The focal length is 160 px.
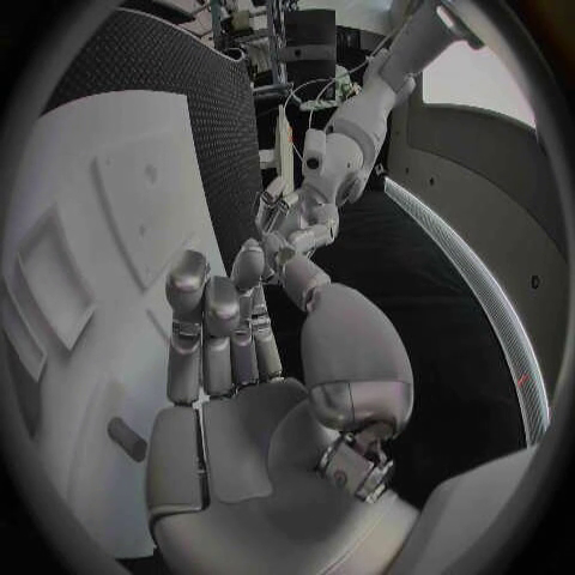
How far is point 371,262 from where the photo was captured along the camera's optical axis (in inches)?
38.98

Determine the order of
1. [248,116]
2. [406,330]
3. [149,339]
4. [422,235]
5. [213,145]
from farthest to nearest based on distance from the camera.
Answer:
[422,235], [406,330], [248,116], [213,145], [149,339]

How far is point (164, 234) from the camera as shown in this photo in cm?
13.4

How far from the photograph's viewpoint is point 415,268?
0.896 meters

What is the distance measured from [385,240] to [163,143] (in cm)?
143.3

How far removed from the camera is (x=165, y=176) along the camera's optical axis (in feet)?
0.408

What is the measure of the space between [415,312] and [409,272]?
295 mm

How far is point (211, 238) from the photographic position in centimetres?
23.0

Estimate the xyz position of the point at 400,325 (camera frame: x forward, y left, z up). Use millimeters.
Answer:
(671, -589, -155)

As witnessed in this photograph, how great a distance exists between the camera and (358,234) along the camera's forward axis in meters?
1.247

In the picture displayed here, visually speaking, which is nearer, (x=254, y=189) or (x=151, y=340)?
(x=151, y=340)

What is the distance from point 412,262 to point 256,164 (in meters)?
1.142

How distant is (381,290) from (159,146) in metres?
1.006

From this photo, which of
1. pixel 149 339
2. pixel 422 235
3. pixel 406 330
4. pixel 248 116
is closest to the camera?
pixel 149 339

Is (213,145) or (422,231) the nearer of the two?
(213,145)

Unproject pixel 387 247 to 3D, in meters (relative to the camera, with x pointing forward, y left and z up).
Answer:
(1.083, -0.812, 0.246)

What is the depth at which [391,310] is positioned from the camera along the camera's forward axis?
0.734 m

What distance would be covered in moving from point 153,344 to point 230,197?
0.259 meters

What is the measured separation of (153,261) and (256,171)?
44.5 cm

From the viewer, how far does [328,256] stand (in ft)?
3.585

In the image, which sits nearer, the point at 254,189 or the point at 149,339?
the point at 149,339

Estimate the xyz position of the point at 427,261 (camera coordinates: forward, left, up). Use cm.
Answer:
(92.0, -108.8, 15.2)

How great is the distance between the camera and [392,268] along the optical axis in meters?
0.928
